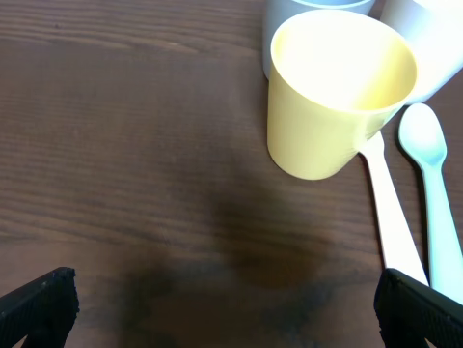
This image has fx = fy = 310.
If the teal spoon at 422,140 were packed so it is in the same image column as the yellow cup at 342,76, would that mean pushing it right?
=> no
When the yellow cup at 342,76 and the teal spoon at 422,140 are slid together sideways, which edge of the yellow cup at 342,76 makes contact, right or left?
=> right
